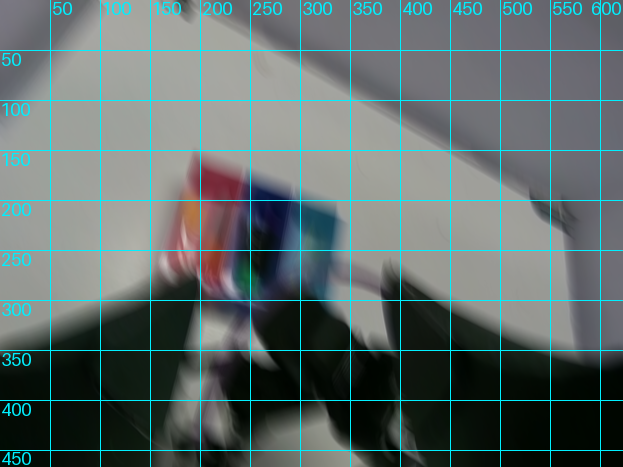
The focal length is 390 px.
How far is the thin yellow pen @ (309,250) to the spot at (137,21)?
47.1 cm.
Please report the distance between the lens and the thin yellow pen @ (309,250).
61.6 cm.
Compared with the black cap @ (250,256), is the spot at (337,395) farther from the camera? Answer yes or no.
No.
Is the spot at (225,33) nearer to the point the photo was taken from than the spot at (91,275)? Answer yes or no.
No.
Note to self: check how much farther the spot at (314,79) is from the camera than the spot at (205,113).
13.5 cm.
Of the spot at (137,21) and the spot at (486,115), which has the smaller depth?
The spot at (137,21).
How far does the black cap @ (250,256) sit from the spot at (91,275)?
20.3 cm.
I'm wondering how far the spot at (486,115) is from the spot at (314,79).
37.0 cm.
